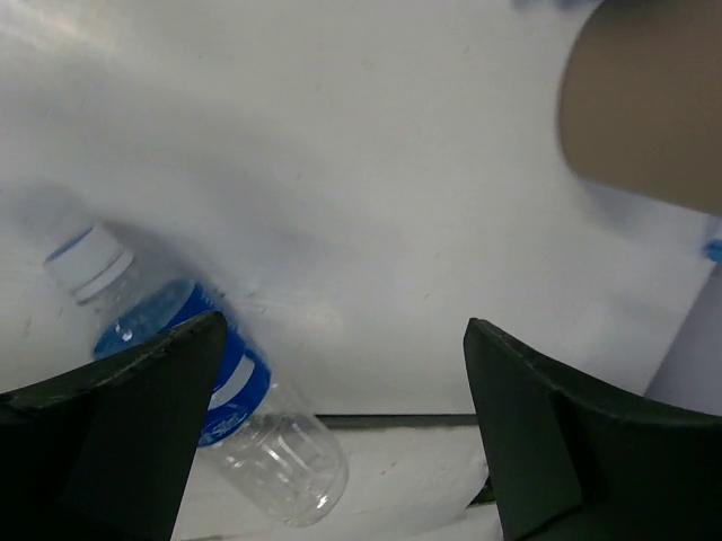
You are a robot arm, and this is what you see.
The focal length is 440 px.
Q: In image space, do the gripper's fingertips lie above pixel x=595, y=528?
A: yes
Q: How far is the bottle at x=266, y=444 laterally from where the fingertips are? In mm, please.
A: 62 millimetres to the left
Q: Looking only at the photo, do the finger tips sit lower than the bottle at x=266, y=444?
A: no
